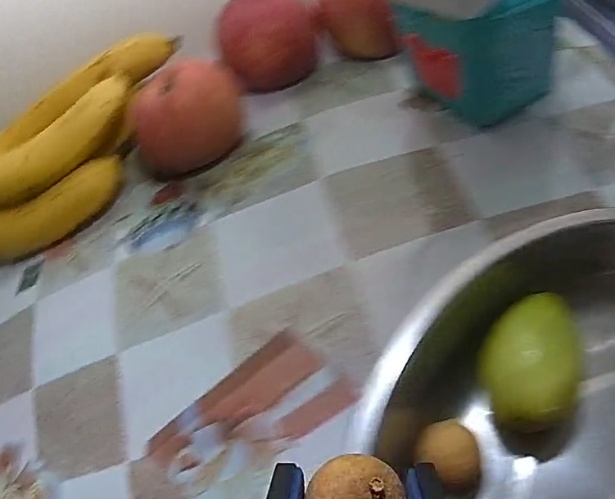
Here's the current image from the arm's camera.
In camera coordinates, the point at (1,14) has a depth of 0.325m.
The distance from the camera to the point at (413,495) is 0.098m.
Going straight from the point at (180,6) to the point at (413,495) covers 0.379m.
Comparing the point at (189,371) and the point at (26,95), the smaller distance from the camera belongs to the point at (189,371).
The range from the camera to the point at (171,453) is 0.211m.
